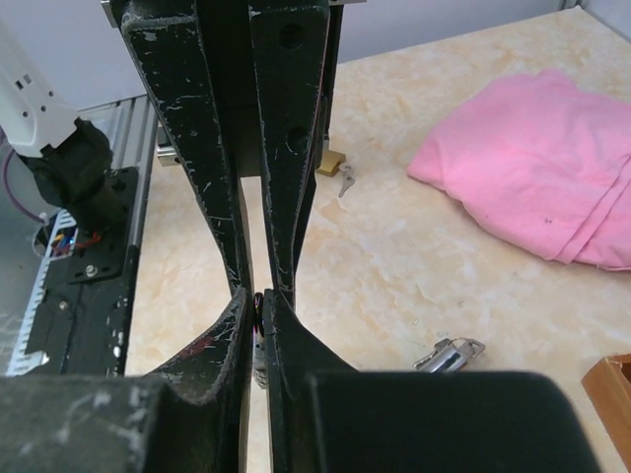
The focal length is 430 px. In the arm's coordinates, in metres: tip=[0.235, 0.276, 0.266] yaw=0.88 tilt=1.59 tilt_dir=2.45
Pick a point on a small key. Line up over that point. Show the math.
Small key: at (349, 179)
Spot straight below the gripper: (319, 471)
Offset right in the picture ≈ 0.064 m
Offset up in the picture ≈ 0.326 m
Picture right, in the arm's axes = (cos(yaw), sin(yaw)) = (cos(0.88), sin(0.88)) = (0.637, 0.771)
Picture up, in the arm's axes = (-sin(yaw), cos(yaw)) = (-0.771, 0.637)
Move = offset right × picture right + offset up × picture up = 0.064 × (0.637, 0.771) + 0.326 × (-0.771, 0.637) = (-0.211, 0.257) m
Target = tip + move = (0.235, 0.276) + (-0.211, 0.257) = (0.024, 0.533) m
Distance to move = √((-0.211)² + 0.257²) = 0.333 m
Lined up before the move (within 0.02 m)? 0.333 ≥ 0.02, so no
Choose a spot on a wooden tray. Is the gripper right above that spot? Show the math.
Wooden tray: at (618, 371)
Spot straight below the gripper: (319, 471)
Offset right in the picture ≈ 0.218 m
Offset up in the picture ≈ 0.041 m
Picture right, in the arm's axes = (cos(yaw), sin(yaw)) = (cos(0.88), sin(0.88)) = (0.637, 0.771)
Picture up, in the arm's axes = (-sin(yaw), cos(yaw)) = (-0.771, 0.637)
Move = offset right × picture right + offset up × picture up = 0.218 × (0.637, 0.771) + 0.041 × (-0.771, 0.637) = (0.107, 0.194) m
Target = tip + move = (0.235, 0.276) + (0.107, 0.194) = (0.342, 0.470) m
Distance to move = √(0.107² + 0.194²) = 0.222 m
Lined up (within 0.02 m)? 0.222 ≥ 0.02, so no
